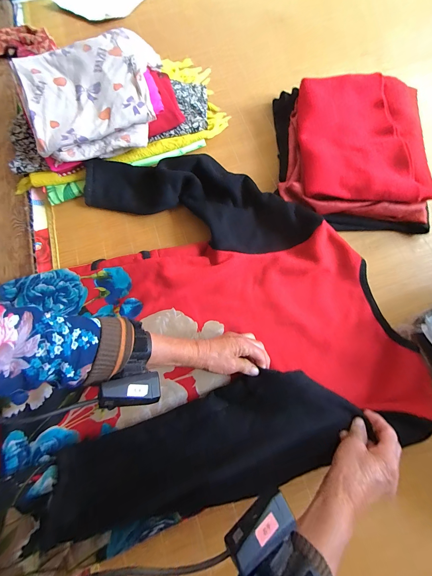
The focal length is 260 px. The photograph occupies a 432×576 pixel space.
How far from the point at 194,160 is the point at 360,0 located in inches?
28.51

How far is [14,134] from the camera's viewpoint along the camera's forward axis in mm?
504

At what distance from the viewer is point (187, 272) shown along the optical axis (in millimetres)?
467

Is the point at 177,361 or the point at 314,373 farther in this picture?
the point at 314,373

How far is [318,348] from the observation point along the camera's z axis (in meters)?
0.460

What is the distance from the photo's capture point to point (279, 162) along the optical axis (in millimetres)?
545

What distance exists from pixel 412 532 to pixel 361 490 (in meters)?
0.192

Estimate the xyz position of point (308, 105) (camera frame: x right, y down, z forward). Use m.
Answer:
(0.190, -0.379, 0.478)

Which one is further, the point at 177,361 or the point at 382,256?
the point at 382,256

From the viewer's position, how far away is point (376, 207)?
18.56 inches

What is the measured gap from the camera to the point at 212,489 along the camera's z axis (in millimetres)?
379

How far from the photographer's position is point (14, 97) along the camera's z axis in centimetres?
54.1

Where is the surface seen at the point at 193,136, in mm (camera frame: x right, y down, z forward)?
(-51, -342, 523)

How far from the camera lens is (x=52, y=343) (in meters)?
0.270

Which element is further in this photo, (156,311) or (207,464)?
(156,311)

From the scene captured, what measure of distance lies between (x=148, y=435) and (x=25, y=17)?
1152 millimetres

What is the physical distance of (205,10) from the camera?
0.622 m

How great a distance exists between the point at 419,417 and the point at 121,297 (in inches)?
19.64

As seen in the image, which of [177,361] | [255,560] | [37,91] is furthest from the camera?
[37,91]

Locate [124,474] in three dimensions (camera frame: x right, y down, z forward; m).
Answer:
(-0.127, 0.249, 0.395)

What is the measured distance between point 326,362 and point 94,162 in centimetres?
57.0

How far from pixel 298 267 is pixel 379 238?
0.611 ft

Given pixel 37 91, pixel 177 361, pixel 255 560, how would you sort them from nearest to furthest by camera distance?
pixel 255 560
pixel 177 361
pixel 37 91
